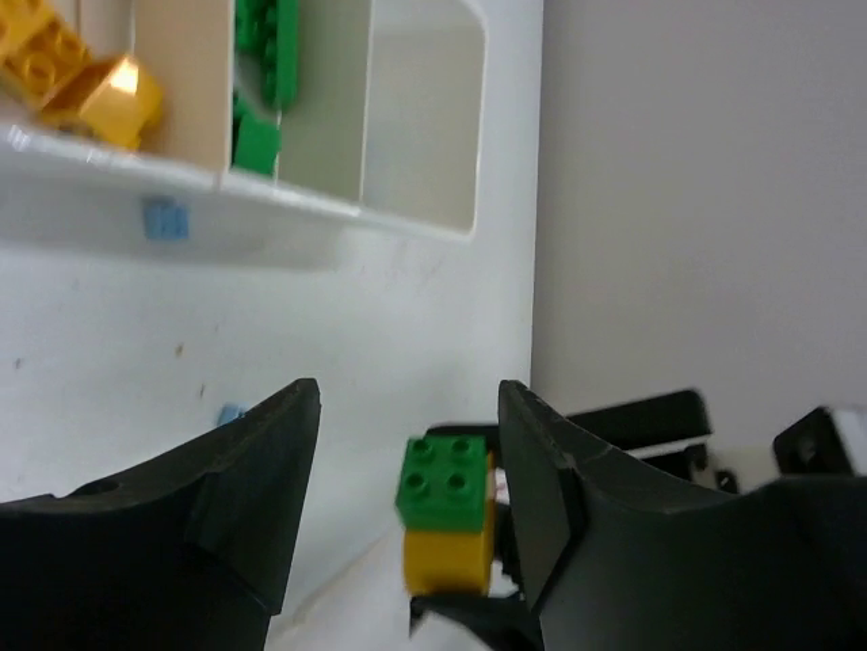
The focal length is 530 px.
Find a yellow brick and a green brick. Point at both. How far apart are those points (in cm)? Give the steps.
Yellow brick: pixel (450, 556), depth: about 20.3 cm
Green brick: pixel (443, 482), depth: about 19.9 cm
Difference in the image plane: about 3.0 cm
Depth difference = 20.3 - 19.9 = 0.4 cm
Total distance = sqrt(difference in the image plane^2 + depth difference^2) = sqrt(3.0^2 + 0.4^2) = 3.0 cm
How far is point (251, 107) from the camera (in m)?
0.29
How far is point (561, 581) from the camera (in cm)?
8.4
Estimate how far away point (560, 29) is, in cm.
71.8
